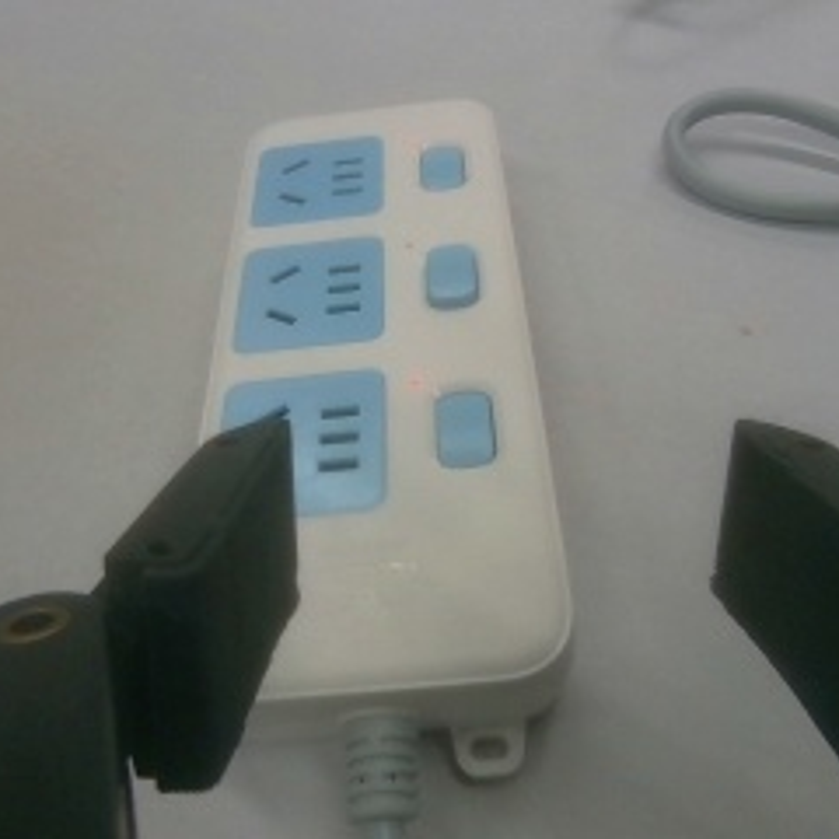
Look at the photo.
Please state how far the blue switch seen at [463, 410] has to travel left/right, up/down and forward/back, in directions relative to the camera, to get to the power strip seen at [375, 340]. Measure in centimeters.
Left by 1.9 centimetres, up by 1.5 centimetres, forward by 1.3 centimetres.
Quick one: the blue switch narrower than 2.6 centimetres? True or false?
True.
